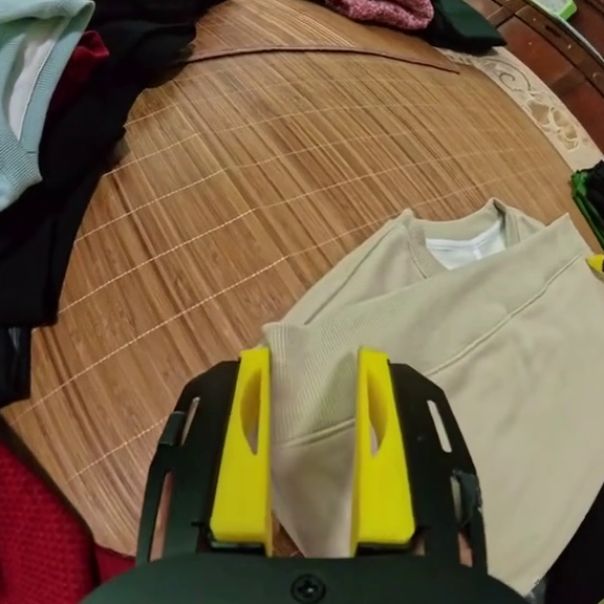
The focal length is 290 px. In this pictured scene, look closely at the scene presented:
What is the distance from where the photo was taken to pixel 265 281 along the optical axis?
0.231 metres

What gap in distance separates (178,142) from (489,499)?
0.434m

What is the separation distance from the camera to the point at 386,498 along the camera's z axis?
0.060 metres

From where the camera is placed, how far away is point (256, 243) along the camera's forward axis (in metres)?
0.242

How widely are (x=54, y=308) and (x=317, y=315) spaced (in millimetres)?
203

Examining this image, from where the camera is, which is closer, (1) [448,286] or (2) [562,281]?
(1) [448,286]

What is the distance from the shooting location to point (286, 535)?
0.158 metres

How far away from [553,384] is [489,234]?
18.6cm

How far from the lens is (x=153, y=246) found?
22.1 cm

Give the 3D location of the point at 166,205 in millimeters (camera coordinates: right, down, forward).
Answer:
(-116, -87, 238)

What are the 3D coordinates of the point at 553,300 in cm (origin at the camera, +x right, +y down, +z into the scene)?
(29.9, -1.6, 27.9)

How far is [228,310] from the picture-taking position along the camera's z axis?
0.216 meters

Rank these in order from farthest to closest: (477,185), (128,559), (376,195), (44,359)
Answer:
(477,185), (376,195), (44,359), (128,559)

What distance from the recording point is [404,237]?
0.818 feet

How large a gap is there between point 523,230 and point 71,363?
19.45 inches

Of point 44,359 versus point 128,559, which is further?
point 44,359

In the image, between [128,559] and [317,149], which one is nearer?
[128,559]

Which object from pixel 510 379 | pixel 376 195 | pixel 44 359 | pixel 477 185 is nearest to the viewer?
pixel 44 359

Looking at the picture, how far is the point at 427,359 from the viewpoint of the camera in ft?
0.675

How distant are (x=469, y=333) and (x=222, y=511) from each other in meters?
0.234

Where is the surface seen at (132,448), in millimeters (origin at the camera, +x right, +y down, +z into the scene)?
(-116, 93, 162)

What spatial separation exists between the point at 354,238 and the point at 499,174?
1.106 ft

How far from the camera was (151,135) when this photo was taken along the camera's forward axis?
0.864 ft
